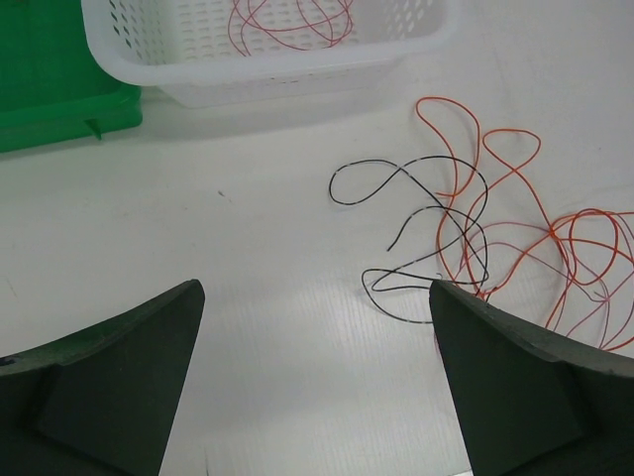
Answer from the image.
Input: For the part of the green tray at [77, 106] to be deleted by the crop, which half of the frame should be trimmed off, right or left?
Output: Left
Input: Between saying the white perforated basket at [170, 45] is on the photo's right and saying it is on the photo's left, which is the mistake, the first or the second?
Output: The first
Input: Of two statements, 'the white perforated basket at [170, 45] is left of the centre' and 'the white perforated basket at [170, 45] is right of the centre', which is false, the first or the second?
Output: The second
